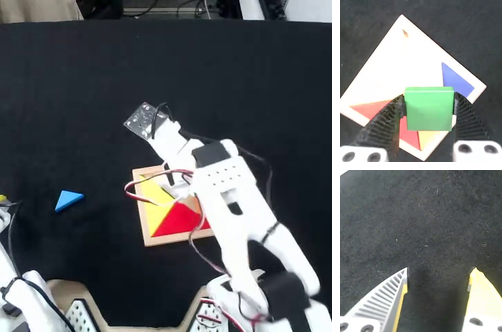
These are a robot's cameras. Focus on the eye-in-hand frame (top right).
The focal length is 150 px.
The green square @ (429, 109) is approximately 4.0 centimetres in width.
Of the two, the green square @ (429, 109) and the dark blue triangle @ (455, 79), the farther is the dark blue triangle.
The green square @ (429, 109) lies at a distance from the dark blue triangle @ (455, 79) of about 6.1 centimetres.
